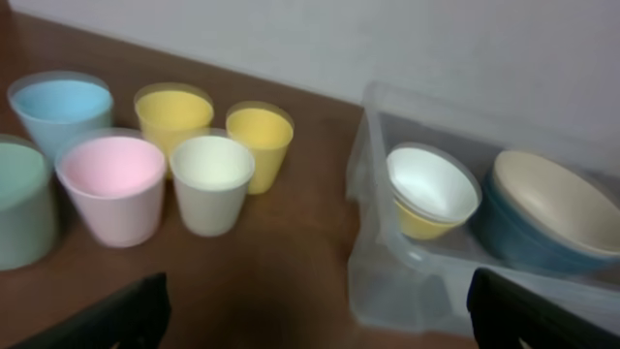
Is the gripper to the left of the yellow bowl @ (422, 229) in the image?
yes

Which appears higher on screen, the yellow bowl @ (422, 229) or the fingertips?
the yellow bowl @ (422, 229)

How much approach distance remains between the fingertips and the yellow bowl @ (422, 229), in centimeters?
23.3 cm

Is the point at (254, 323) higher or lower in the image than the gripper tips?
lower

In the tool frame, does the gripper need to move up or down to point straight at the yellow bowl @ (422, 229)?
down

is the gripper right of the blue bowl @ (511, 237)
no

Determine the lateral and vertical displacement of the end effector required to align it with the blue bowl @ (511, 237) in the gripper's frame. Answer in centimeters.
23.0 cm to the right, 15.1 cm down

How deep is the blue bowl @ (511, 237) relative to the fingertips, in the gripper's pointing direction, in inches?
8.7 in

